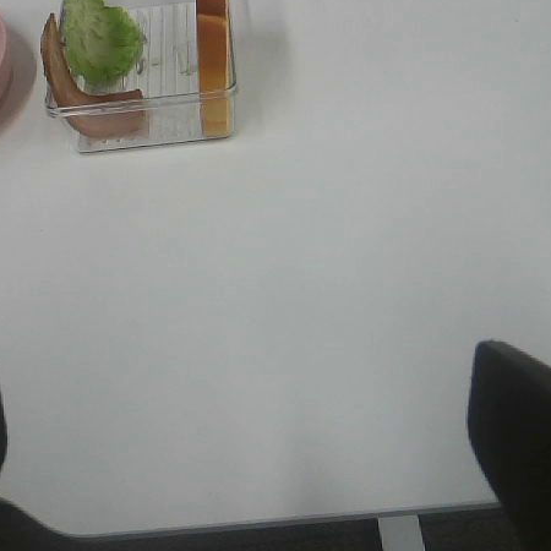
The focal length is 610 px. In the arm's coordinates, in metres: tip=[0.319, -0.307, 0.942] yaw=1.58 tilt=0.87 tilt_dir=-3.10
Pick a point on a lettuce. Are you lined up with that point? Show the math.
Lettuce: pixel (99, 37)
Going straight down, the gripper lands at: (232, 503)
Gap right in the image ≈ -0.098 m
Gap up in the image ≈ 0.338 m
Image right, in the arm's axes = (cos(yaw), sin(yaw)) = (cos(1.58), sin(1.58)) = (-0.009, 1.000)
Image up, in the arm's axes = (-sin(yaw), cos(yaw)) = (-1.000, -0.009)
Move = gap right · image right + gap up · image up = -0.098 · (-0.009, 1.000) + 0.338 · (-1.000, -0.009) = (-0.337, -0.101) m
Goal = tip + move = (0.319, -0.307) + (-0.337, -0.101) = (-0.018, -0.408) m
Length of the move = √((-0.337)² + (-0.101)²) = 0.352 m
Lined up (within 0.02 m)? 0.352 ≥ 0.02, so no
